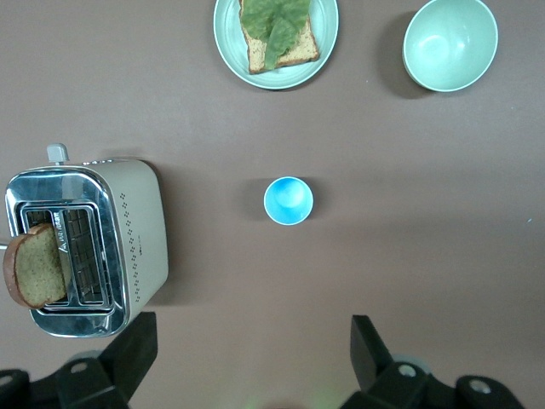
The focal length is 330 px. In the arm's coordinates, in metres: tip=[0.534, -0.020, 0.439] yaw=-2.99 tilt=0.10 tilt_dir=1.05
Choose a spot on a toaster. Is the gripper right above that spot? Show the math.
Toaster: pixel (140, 230)
Going straight down, the gripper lands at: (284, 203)
Offset right in the image: about -0.221 m
Offset up in the image: about -0.027 m
Image right, in the arm's axes = (cos(yaw), sin(yaw)) = (cos(-2.99), sin(-2.99)) = (-0.989, -0.151)
Image up, in the arm's axes = (-sin(yaw), cos(yaw)) = (0.151, -0.989)
Move = offset right * image right + offset up * image up = -0.221 * (-0.989, -0.151) + (-0.027) * (0.151, -0.989) = (0.214, 0.060) m
New position = tip + move = (0.534, -0.020) + (0.214, 0.060) = (0.748, 0.040) m
Length of the move = sqrt(0.214^2 + 0.060^2) = 0.222 m
Lined up (within 0.02 m)? 0.222 >= 0.02, so no
